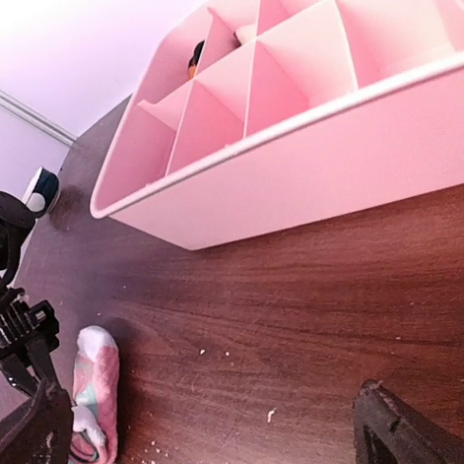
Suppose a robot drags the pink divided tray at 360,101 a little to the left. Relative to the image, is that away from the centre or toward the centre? toward the centre
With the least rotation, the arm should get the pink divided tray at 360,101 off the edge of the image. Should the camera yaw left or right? left
